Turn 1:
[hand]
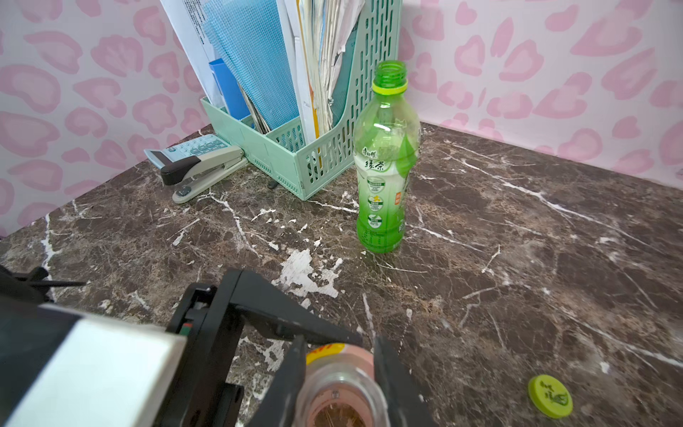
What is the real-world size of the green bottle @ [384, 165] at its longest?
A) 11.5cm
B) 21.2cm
B
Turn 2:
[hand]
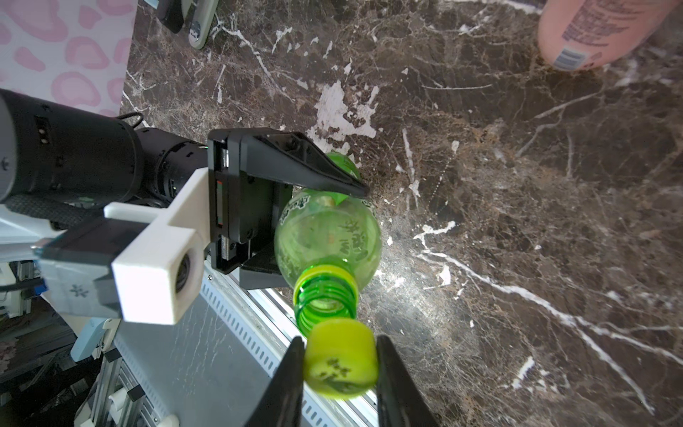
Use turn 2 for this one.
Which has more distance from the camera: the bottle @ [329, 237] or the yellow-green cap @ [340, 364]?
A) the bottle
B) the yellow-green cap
A
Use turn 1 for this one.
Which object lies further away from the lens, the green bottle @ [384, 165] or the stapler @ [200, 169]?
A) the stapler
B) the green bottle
A
